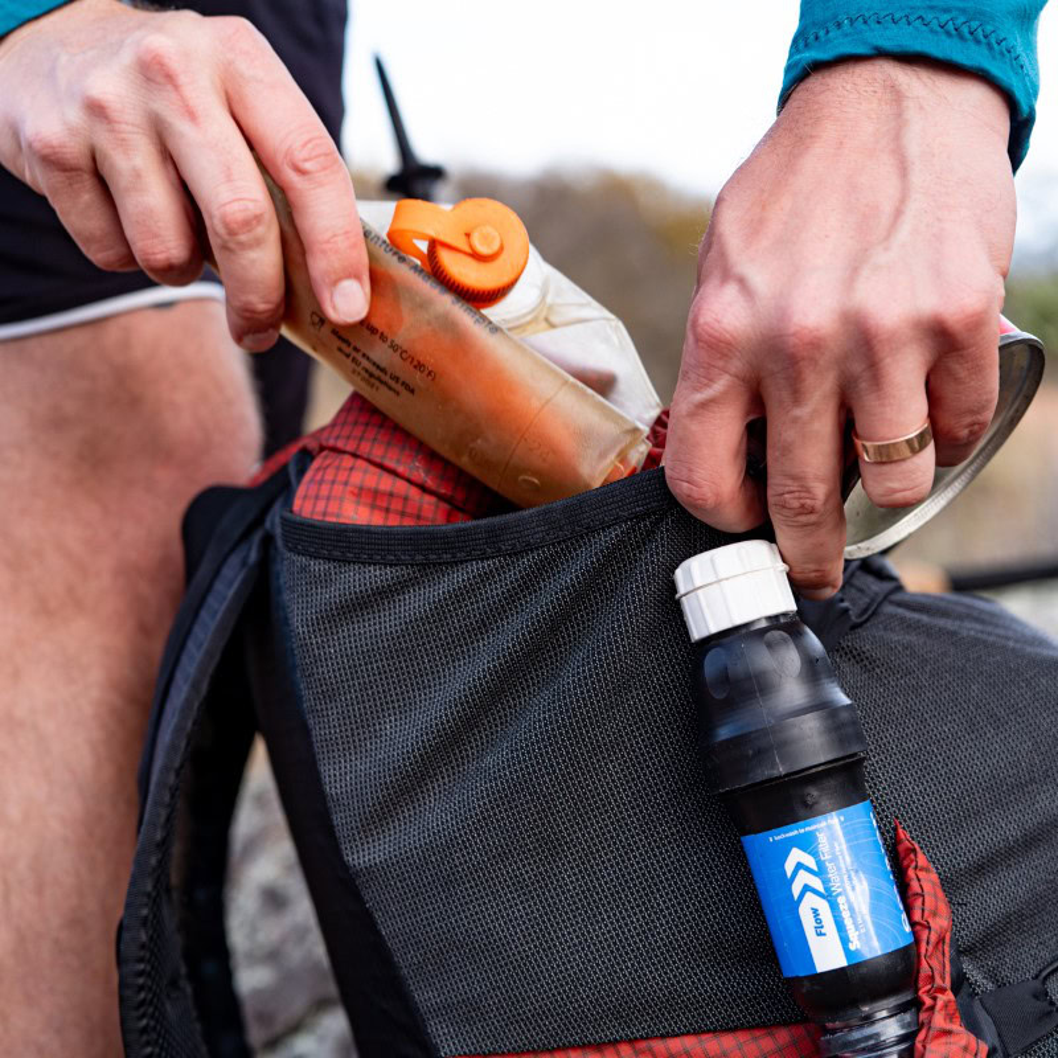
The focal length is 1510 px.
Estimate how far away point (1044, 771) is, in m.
0.482
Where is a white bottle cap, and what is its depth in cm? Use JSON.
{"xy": [733, 587], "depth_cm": 43.9}
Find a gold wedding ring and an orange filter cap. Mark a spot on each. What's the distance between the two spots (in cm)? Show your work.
Gold wedding ring: pixel (894, 446), depth ≈ 42.5 cm
Orange filter cap: pixel (464, 245), depth ≈ 49.2 cm
Gap in the image plane ≈ 14.1 cm
Depth gap = 49.2 - 42.5 = 6.7 cm
Straight-line distance = √(gap in the image plane² + depth gap²) = √(14.1² + 6.7²) = 15.6 cm
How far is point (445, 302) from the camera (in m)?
0.486
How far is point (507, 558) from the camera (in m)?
0.478
